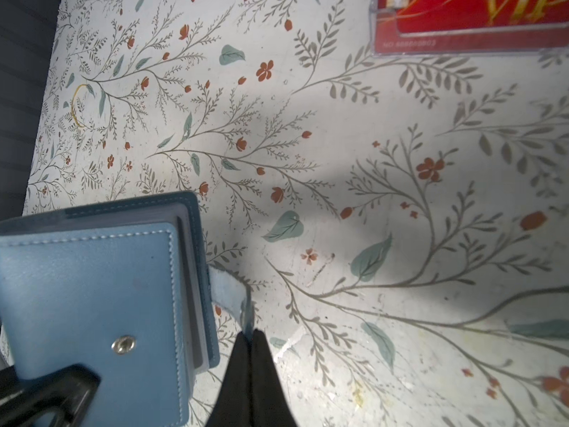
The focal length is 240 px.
> Give me the depth of point (x=149, y=81). [centimeters] A rough figure will do.
Roughly 27cm.
> Camera-to-point (x=458, y=313) range in centimeters? A rough figure will do.
Depth: 14cm.
> Along the viewing direction, how far away is point (x=443, y=355) in centimeters? A rough figure will do.
14cm from the camera.
> What depth would a depth sensor at the camera report for point (x=178, y=26) in centimeters? A rough figure will do.
That's 25cm.
> whether point (x=45, y=352) is farther from the viewer than point (x=358, y=296)
No.
> Depth reading at point (x=464, y=407) in centimeters? A rough figure will do.
Looks like 14cm.
